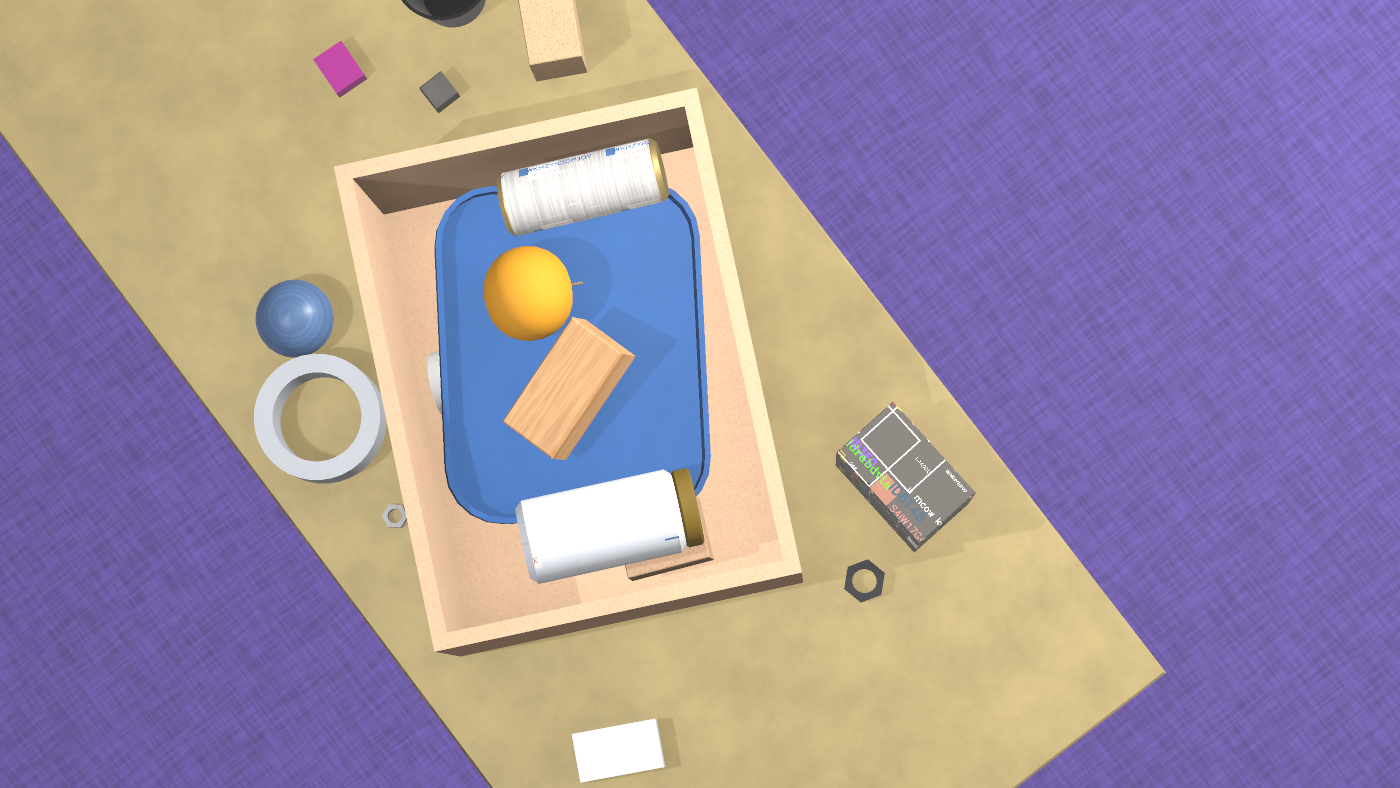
The depth of the can near x=582, y=187 is 10 feet.
From where the picture was taken, the nut near x=876, y=572 is about 10 feet away.
The spot at pixel x=920, y=494 is at a depth of 10 feet.
Measured in 3D, the distance from the block near x=568, y=388 to the nut near x=876, y=572 is 1 foot.
By my estimate, the spot at pixel x=1374, y=383 is 13 feet from the camera.
